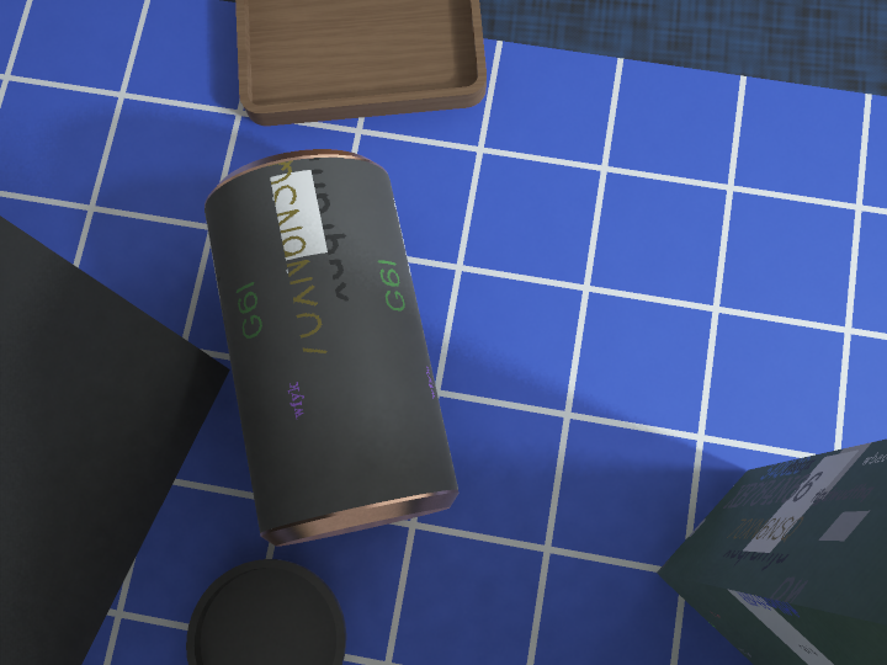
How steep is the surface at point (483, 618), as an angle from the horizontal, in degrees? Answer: 0
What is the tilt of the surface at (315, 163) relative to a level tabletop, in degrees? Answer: 18
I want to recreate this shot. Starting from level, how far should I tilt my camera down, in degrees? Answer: 78
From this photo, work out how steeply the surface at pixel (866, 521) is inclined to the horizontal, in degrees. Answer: 90
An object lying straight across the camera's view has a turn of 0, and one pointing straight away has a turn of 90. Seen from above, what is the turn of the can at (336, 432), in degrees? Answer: 78
